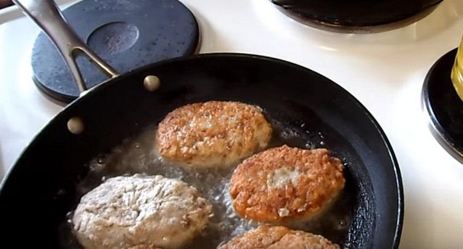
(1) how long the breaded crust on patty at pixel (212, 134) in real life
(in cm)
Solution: ~8.8 cm
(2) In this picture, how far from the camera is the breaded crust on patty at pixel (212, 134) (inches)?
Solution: ~28.9 in
